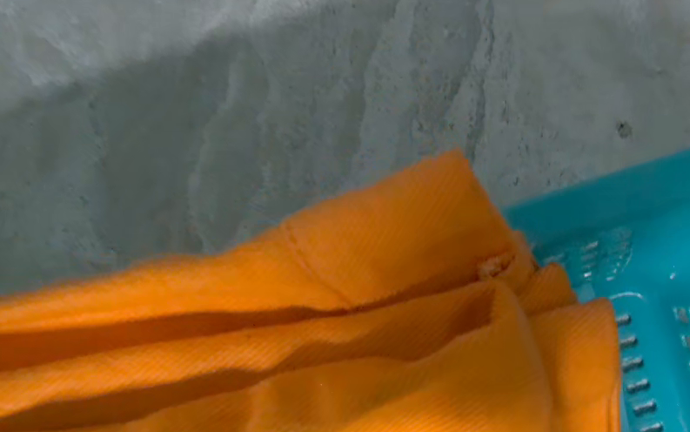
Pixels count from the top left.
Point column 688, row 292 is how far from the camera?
19.5 centimeters

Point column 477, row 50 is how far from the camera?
25.2 centimeters

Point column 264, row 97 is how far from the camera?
27.8 centimeters

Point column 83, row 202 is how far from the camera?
30.0 centimeters

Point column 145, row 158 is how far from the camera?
29.2 centimeters

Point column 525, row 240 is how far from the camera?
14.6 centimeters

